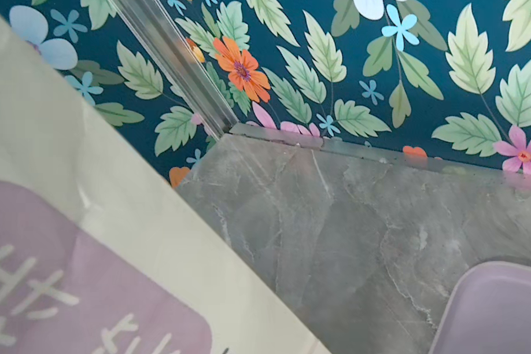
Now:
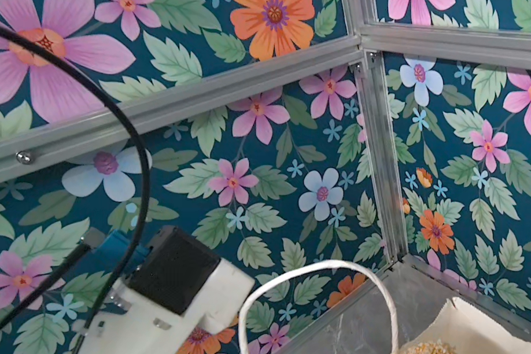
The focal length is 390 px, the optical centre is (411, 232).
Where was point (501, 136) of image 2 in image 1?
out of view
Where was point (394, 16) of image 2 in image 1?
out of view
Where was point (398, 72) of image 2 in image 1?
out of view
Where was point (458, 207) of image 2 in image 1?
[237, 10]
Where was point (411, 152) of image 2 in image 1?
out of view
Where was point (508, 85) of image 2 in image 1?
out of view
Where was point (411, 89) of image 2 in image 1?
out of view
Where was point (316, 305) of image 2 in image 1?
hidden
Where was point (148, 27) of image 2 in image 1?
out of view
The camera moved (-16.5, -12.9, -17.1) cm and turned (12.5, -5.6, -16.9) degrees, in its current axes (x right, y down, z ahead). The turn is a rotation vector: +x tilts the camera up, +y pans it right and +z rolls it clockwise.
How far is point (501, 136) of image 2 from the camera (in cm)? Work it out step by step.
In image 1: out of view, so can't triangulate
Depth ≈ 52.8 cm
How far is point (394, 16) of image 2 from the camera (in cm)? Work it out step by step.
In image 1: out of view, so can't triangulate
Depth ≈ 56.1 cm
